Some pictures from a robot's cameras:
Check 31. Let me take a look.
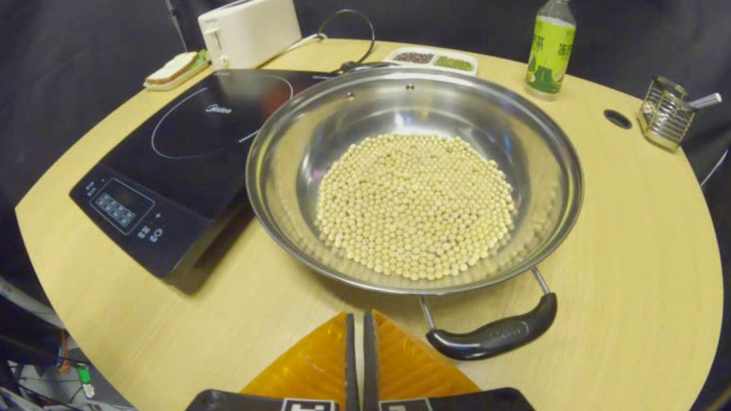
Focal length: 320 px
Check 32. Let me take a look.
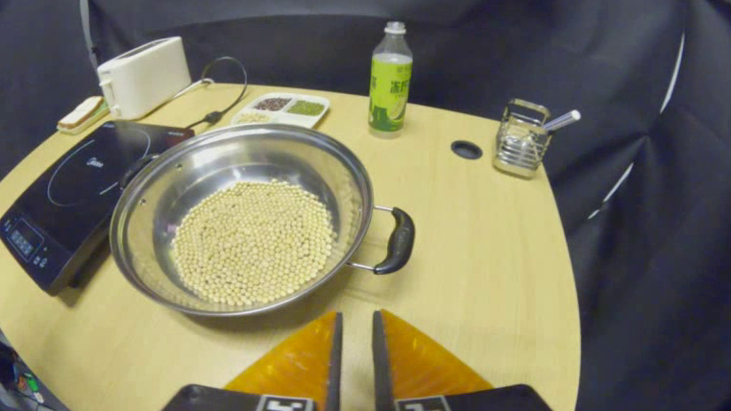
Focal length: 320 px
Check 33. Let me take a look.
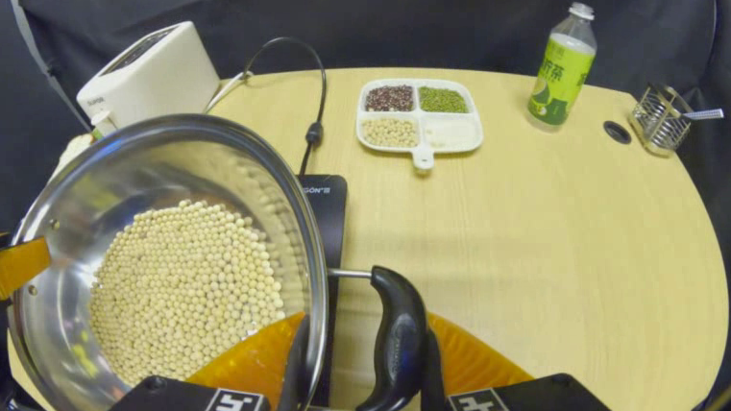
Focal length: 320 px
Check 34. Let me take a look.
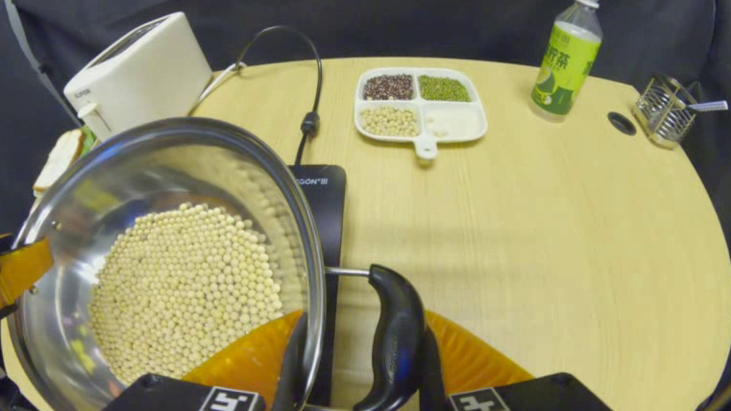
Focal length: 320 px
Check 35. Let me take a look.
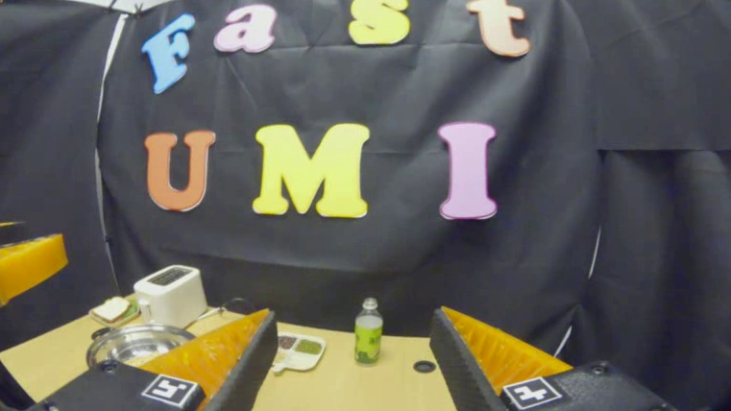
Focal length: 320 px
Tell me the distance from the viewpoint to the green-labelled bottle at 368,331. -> Roughly 63.5 cm
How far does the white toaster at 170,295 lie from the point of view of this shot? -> Roughly 68.5 cm
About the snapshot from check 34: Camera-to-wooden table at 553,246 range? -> Roughly 26.3 cm
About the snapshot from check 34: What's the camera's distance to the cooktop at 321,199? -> Roughly 23.6 cm
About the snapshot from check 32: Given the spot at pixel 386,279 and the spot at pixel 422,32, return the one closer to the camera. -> The spot at pixel 386,279
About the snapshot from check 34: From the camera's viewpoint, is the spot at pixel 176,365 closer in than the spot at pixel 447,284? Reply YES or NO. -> YES
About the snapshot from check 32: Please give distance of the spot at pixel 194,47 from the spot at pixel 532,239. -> Roughly 96.3 cm
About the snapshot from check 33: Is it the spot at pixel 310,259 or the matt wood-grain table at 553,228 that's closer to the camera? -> The spot at pixel 310,259
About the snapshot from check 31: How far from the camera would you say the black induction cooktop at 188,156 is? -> Roughly 28.7 cm
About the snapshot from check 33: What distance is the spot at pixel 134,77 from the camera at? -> Roughly 26.0 cm
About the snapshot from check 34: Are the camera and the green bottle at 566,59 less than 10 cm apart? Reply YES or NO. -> NO
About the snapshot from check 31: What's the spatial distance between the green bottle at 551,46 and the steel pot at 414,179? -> Roughly 33.2 cm
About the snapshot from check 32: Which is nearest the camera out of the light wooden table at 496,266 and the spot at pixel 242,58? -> The light wooden table at 496,266
